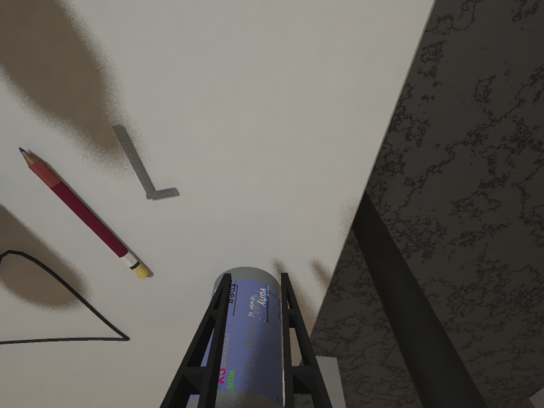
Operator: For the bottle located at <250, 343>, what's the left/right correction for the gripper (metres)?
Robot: Left: 0.006 meters
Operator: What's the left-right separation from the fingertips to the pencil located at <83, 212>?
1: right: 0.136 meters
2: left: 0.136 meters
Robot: 2
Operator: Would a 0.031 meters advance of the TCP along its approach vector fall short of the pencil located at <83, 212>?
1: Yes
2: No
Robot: 1
